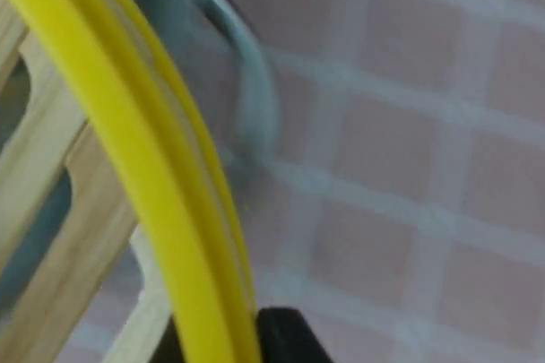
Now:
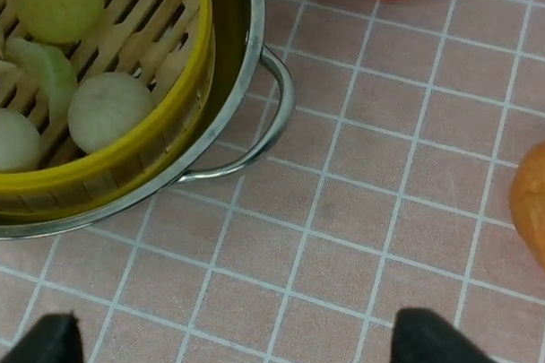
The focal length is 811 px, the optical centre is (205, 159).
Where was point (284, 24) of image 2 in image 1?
out of view
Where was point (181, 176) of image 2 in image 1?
hidden
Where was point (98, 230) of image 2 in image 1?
out of view
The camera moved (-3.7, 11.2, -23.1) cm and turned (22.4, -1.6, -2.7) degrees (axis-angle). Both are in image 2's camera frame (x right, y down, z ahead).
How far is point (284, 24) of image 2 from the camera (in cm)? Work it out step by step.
Match in image 1: out of view, so can't triangulate
Estimated depth ≈ 55.7 cm
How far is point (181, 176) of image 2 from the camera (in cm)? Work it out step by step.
Match in image 1: hidden, so can't triangulate
Estimated depth ≈ 43.9 cm
